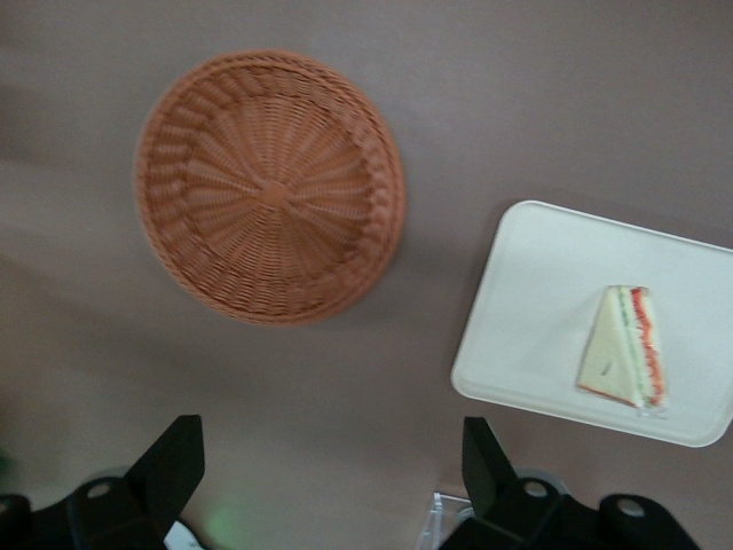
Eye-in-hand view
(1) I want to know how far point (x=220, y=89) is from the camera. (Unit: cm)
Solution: 46.5 cm.
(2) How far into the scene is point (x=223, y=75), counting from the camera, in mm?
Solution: 447 mm.
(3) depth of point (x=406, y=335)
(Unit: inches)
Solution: 22.6 in.
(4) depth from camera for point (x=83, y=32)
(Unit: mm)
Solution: 485 mm.
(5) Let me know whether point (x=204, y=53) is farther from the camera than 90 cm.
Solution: No.
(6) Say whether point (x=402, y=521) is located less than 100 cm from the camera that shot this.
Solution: Yes.
